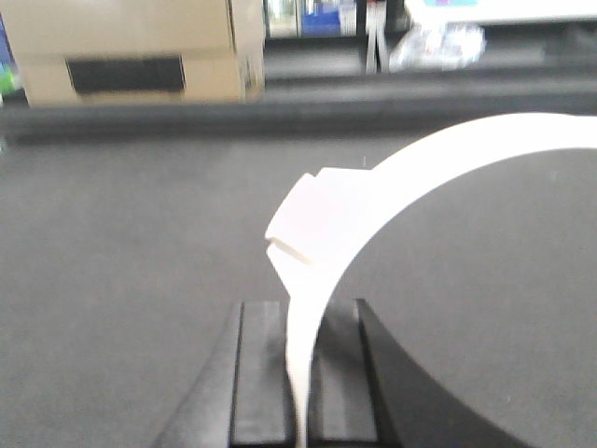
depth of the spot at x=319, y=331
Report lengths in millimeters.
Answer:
The camera is 98 millimeters from the spot at x=319, y=331.
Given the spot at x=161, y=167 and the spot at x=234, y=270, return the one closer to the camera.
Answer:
The spot at x=234, y=270 is in front.
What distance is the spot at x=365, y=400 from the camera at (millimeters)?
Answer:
It's 81 millimeters away.
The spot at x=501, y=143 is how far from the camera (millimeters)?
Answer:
Around 110 millimeters.
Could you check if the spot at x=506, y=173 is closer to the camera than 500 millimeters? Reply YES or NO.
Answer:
NO
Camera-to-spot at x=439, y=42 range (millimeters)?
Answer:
Estimated at 1428 millimeters.
